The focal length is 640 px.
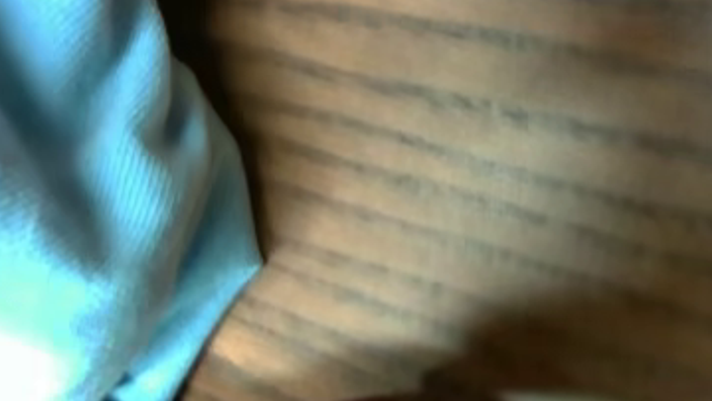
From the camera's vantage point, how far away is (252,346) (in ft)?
0.408

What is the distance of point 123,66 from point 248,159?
0.097 feet

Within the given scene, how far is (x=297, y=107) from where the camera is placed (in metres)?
0.113

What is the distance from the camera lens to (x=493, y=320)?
4.13 inches

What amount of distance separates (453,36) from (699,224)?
4.6 centimetres

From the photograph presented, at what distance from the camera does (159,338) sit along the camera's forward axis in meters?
0.120

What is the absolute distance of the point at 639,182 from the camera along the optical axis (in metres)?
0.093

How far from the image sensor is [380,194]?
109 millimetres

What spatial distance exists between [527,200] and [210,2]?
0.064 metres

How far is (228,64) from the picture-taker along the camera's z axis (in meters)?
0.116

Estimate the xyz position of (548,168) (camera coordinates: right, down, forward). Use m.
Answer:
(0.030, -0.005, 0.098)

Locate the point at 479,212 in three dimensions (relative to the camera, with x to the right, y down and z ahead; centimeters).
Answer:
(2.0, 0.2, 10.3)

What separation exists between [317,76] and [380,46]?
0.040 feet

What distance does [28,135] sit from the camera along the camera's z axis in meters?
0.091

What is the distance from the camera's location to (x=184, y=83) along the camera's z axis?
0.105m

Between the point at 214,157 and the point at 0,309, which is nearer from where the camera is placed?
the point at 0,309

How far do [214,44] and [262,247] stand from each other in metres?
0.037

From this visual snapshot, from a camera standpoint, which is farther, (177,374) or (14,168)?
(177,374)

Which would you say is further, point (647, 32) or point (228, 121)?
point (228, 121)

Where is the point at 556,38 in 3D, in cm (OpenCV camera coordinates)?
(3.0, -2.4, 9.5)

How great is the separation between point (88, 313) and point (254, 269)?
0.034 metres
